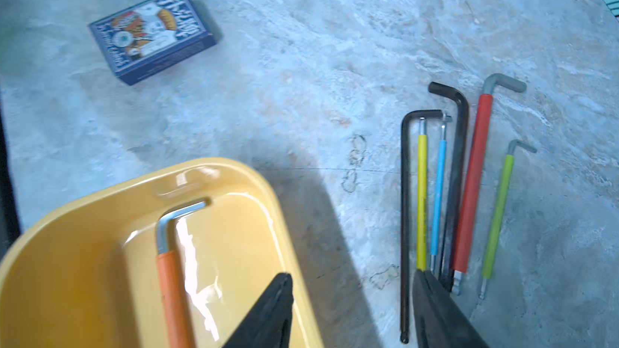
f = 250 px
how far the red-sleeved key at (474, 184) from gripper fingers 8.1 inches.
In this picture, how far from the camera is the yellow-sleeved key at (422, 199)? 9.7 inches.
I need to line up with the green-sleeved key at (499, 215). How far sideways? Right by 5.9 inches.
What's the distance from my viewpoint to the green-sleeved key at (499, 215)? 9.9 inches.
How deep is the thin black key at (405, 222) relative to the fingertips, in the gripper's pointing direction? 4.8 inches.
